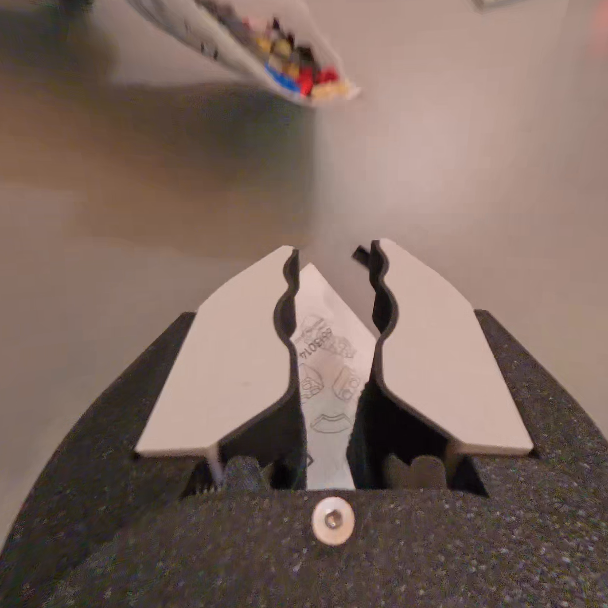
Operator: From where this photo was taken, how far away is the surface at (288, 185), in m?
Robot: 0.208 m
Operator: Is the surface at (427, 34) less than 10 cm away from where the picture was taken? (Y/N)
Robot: N
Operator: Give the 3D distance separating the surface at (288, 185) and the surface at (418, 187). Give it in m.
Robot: 0.078 m
